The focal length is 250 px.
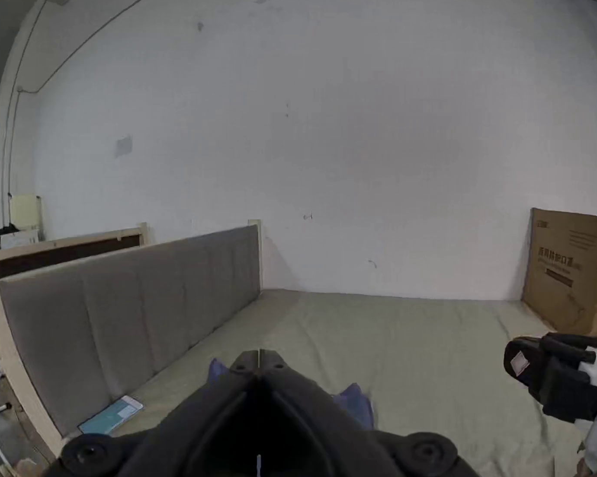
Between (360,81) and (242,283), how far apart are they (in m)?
1.161

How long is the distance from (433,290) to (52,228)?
3731 millimetres

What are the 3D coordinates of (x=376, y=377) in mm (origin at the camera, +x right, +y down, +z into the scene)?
(219, 361, 571)

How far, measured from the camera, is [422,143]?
1.066 m

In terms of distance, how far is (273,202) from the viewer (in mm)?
1274

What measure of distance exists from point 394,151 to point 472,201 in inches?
18.27

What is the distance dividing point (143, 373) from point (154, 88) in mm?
1796

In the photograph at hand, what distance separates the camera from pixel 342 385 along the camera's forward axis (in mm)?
543

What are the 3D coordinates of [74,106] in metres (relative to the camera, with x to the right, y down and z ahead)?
(-2.243, -1.467, 1.579)

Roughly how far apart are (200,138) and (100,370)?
4.354 feet

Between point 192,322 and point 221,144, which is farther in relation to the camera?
point 221,144

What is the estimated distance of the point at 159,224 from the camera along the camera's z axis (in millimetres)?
1466

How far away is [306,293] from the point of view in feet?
4.098

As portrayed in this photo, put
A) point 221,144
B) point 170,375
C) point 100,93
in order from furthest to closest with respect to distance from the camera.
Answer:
point 100,93
point 221,144
point 170,375

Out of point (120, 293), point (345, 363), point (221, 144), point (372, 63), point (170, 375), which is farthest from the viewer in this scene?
point (221, 144)

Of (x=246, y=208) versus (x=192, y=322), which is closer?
(x=192, y=322)

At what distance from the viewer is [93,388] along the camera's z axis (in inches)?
12.81

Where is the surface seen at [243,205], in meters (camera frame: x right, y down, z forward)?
(-0.296, -0.181, 1.314)

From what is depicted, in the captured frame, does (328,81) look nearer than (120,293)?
No

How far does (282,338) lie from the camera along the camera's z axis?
2.554 ft

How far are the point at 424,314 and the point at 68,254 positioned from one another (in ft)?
5.789

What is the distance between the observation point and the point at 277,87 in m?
1.185

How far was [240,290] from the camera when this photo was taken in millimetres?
1027
